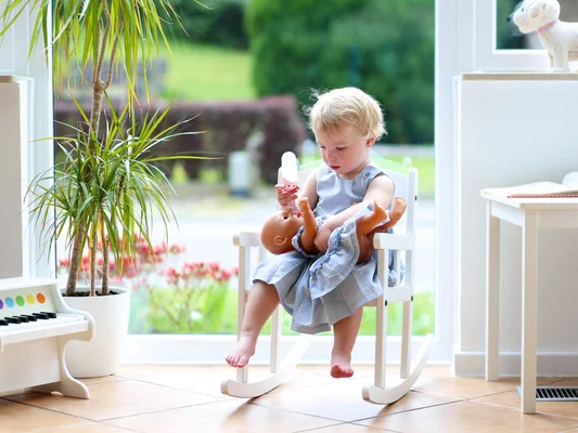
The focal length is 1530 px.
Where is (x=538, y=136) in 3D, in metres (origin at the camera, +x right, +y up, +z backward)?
(0.83, 0.27, -5.11)

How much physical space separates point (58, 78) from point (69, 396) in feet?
4.09

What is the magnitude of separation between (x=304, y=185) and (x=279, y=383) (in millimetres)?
621

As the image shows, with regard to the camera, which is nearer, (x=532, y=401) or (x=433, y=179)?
(x=532, y=401)

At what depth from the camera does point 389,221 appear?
4.31 metres

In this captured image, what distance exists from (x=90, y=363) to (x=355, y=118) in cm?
127

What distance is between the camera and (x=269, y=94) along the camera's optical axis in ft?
17.6

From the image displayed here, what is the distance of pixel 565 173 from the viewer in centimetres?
513

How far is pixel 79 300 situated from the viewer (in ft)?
15.8

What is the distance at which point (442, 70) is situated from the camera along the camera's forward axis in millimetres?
5292

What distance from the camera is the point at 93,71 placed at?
4867 millimetres

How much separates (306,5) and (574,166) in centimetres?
108

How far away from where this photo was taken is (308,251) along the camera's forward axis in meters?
4.37

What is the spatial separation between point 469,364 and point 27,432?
5.66 feet

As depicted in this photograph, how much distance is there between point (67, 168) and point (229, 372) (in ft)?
2.85

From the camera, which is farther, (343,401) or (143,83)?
(143,83)

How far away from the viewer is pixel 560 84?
200 inches

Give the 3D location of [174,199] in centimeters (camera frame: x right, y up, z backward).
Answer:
(-41, 6, -544)

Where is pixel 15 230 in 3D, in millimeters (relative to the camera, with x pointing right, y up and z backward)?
(-909, -45, -5089)

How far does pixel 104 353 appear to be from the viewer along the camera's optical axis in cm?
495

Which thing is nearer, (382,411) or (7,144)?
(382,411)
